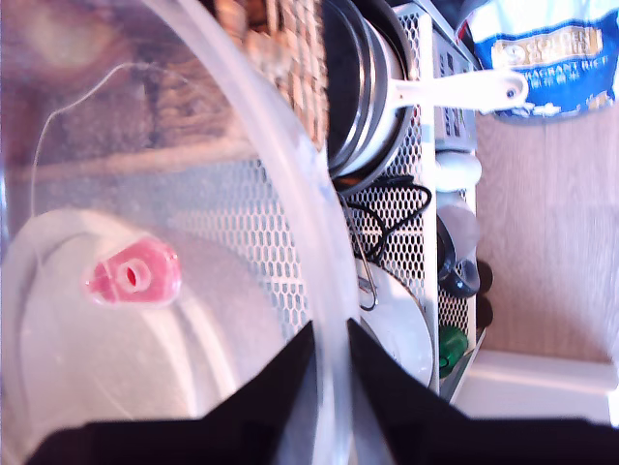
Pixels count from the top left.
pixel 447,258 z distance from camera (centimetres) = 67.8
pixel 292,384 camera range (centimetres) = 9.2
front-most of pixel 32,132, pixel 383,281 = pixel 32,132
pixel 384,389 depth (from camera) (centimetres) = 8.9
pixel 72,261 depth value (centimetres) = 20.3
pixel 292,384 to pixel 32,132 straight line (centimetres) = 19.1
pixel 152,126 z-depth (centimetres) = 18.2
